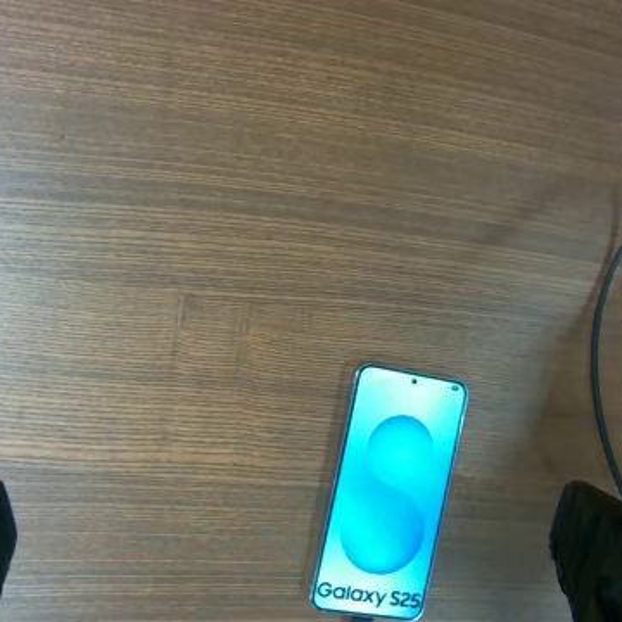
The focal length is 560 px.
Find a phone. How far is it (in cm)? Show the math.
Position in the image: (405, 420)
Edge pixels: (333, 483), (443, 506)
Apparent size = √((443 - 333)² + (506 - 483)²) = 112 px
Real size ≈ 6.9 cm
Distance = focal length · real size / apparent size = 560 · 6.9 / 112 = 34.5 cm
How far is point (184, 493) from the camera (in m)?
0.314
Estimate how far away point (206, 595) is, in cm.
31.7
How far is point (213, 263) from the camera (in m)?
0.315
